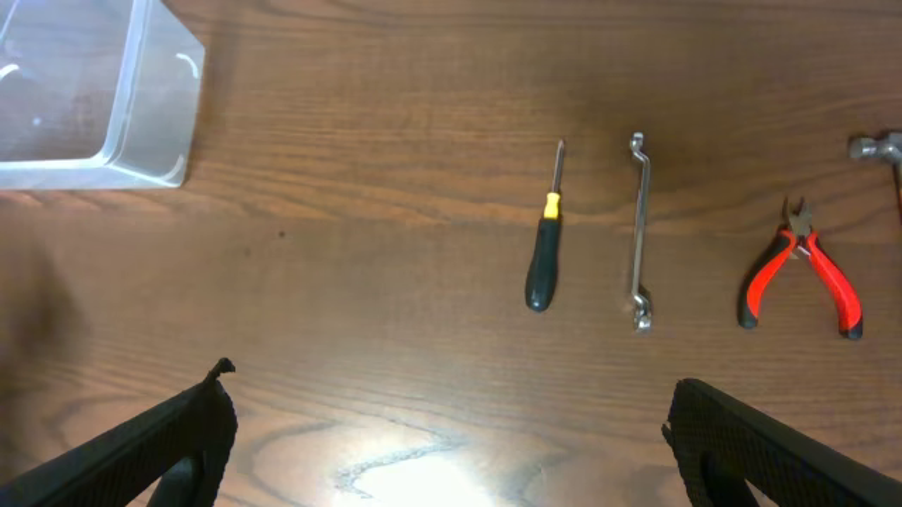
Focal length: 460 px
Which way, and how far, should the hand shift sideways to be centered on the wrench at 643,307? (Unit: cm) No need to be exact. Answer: right 15
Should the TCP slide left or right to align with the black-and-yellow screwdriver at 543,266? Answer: right
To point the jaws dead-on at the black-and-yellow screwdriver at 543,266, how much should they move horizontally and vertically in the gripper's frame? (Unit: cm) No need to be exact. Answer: right 8 and down 9
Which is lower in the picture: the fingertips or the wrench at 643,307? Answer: the fingertips
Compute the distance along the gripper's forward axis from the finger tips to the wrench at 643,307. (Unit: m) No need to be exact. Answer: 0.23
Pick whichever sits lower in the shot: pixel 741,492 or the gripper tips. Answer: pixel 741,492
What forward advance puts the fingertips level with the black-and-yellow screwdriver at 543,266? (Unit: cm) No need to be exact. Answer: 26
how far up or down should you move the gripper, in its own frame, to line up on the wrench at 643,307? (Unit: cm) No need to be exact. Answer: down 12
